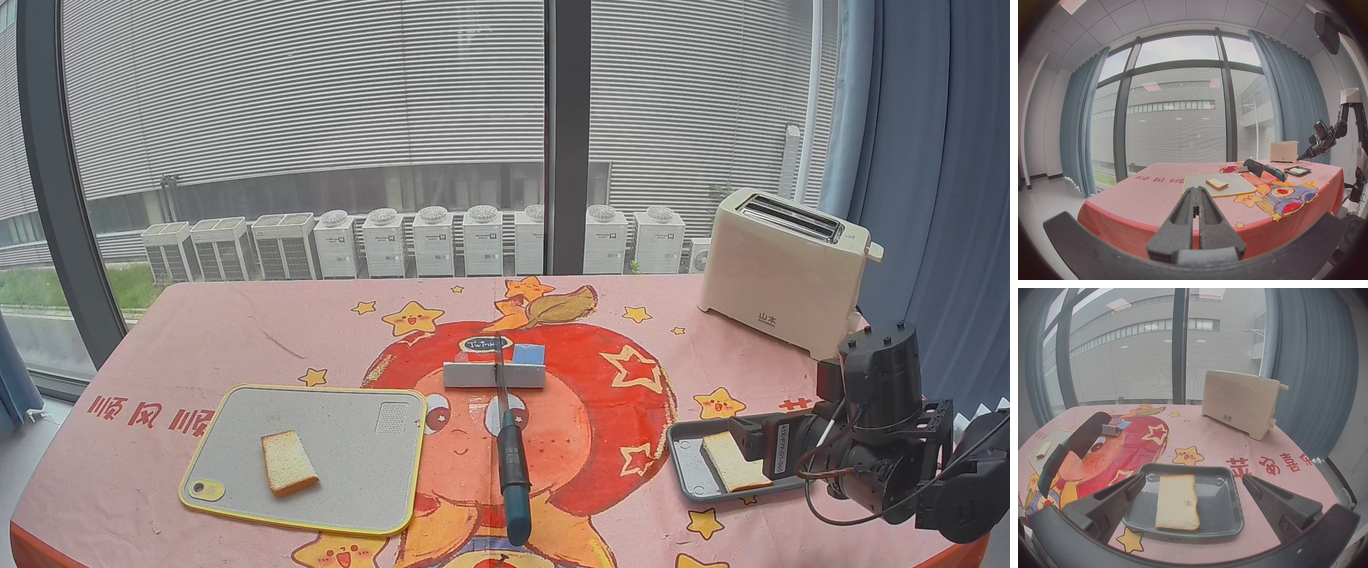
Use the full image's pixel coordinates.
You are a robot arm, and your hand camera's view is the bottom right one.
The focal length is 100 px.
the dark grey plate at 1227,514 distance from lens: 11 cm
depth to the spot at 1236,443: 25 cm
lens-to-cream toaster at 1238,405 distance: 27 cm
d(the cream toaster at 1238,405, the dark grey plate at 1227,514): 25 cm
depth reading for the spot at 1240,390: 25 cm
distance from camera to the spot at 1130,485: 7 cm
